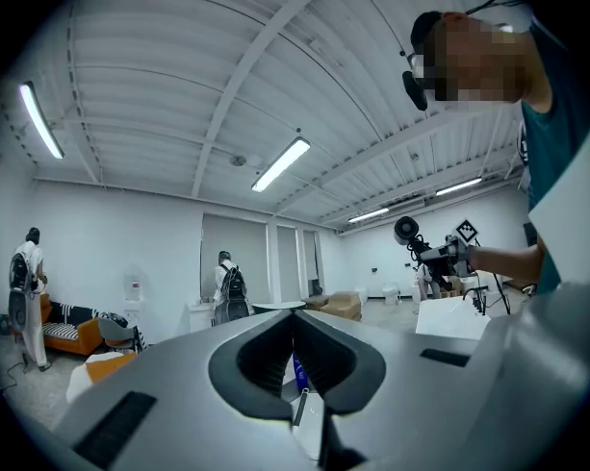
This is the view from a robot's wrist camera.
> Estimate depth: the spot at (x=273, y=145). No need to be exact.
1.8 meters.
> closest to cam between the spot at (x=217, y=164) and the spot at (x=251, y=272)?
The spot at (x=217, y=164).
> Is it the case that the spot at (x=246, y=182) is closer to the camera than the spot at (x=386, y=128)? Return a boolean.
False
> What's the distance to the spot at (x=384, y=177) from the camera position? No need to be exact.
2.7 meters.
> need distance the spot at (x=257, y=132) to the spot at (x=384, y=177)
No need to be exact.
2.6 meters.
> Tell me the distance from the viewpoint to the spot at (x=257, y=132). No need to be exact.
1.6 meters.
